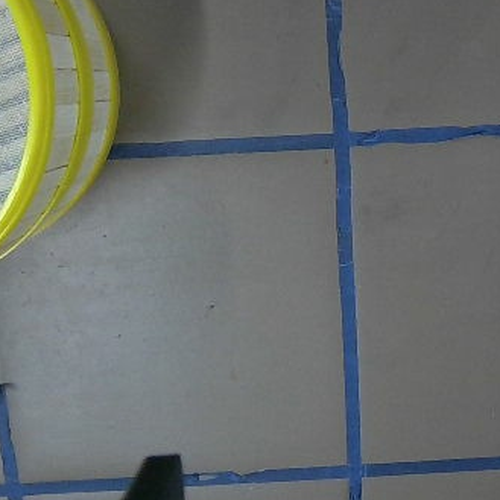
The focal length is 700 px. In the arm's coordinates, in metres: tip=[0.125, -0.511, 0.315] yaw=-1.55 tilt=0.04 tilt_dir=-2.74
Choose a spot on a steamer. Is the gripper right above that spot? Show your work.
Steamer: pixel (79, 105)
Where the gripper would land: (353, 239)
Error right in the picture ≈ -0.146 m
Error up in the picture ≈ 0.090 m
Picture right, in the arm's axes = (cos(yaw), sin(yaw)) = (cos(-1.55), sin(-1.55)) = (0.021, -1.000)
Picture up, in the arm's axes = (-sin(yaw), cos(yaw)) = (1.000, 0.021)
Move = error right × picture right + error up × picture up = -0.146 × (0.021, -1.000) + 0.090 × (1.000, 0.021) = (0.087, 0.148) m
New position = tip + move = (0.125, -0.511) + (0.087, 0.148) = (0.212, -0.363) m
Length of the move = √(0.087² + 0.148²) = 0.172 m
Lined up (within 0.02 m)? 0.172 ≥ 0.02, so no
